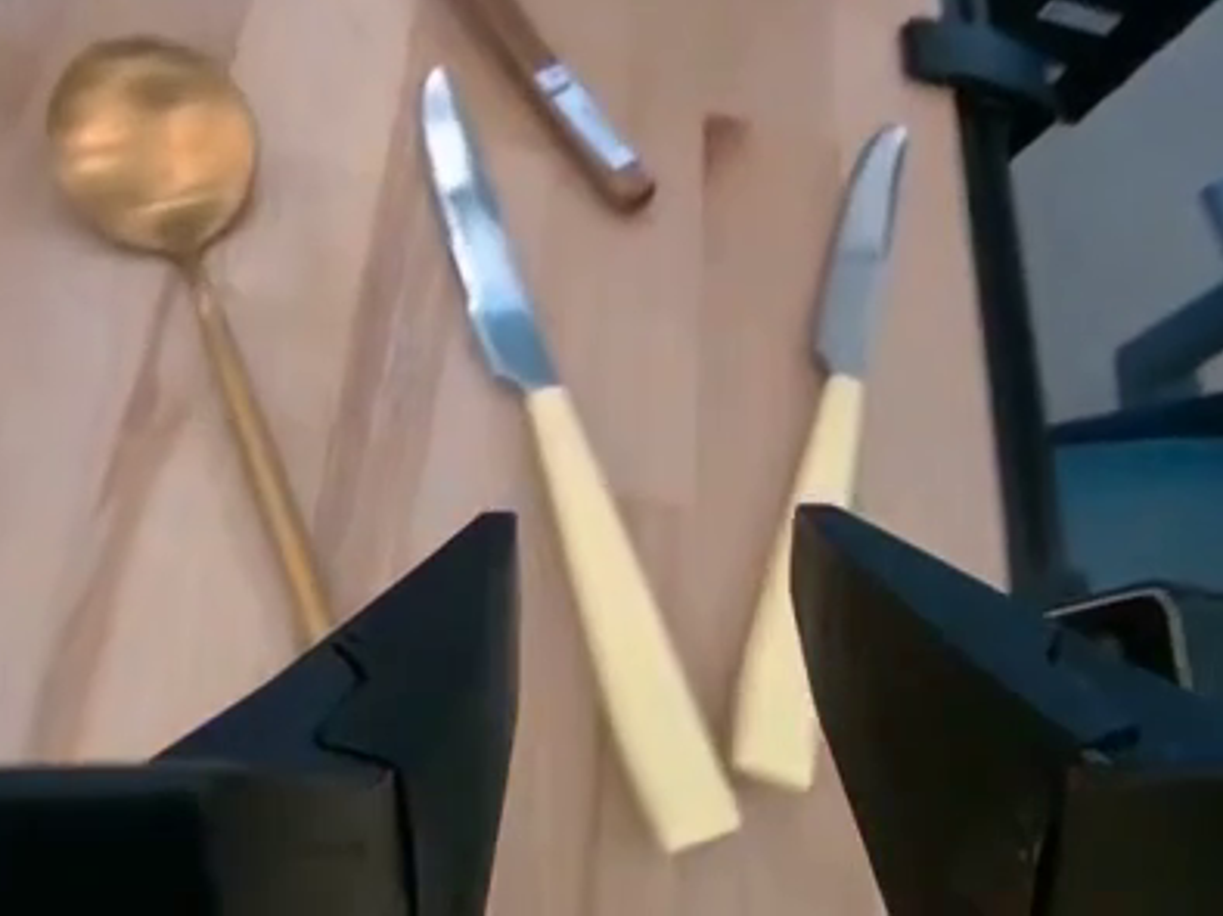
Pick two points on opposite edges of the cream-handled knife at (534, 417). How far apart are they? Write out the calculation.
True span ≈ 18.9 cm
Edge pixels: (423, 138), (702, 839)
Apparent span = √((702 - 423)² + (839 - 138)²) = 754 px
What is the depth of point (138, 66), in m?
0.24
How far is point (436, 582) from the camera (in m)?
0.09
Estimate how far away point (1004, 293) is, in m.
0.30
